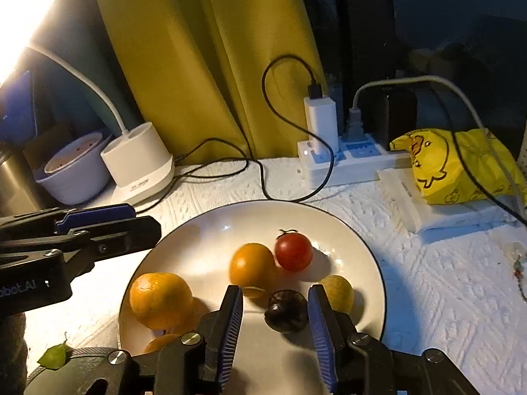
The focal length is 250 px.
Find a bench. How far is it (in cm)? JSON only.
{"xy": [441, 297], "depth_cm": 14.7}
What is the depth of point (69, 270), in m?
0.077
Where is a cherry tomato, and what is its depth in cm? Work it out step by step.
Location: (293, 251)
Edge pixels: (278, 236), (308, 266)
Size in pixels = sqrt((308 - 278)**2 + (266 - 236)**2) = 42 px
Actual size ~ 3.0 cm
Depth = focal length * actual size / size in pixels = 250 * 3.0 / 42 = 17.9 cm
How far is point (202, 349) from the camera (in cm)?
7.5
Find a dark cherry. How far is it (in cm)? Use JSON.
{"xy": [285, 310], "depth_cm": 13.6}
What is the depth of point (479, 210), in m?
0.171
